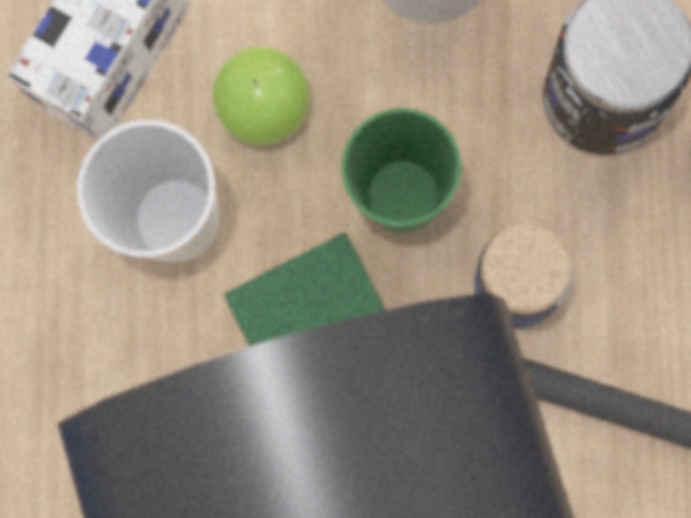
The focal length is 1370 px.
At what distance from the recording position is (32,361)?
985 millimetres

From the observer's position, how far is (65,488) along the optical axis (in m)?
0.97

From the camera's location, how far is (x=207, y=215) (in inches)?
34.56

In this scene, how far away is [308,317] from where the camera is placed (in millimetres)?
949

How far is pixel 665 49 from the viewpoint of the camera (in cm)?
86.9

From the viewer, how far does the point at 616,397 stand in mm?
934

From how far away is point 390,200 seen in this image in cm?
98.4
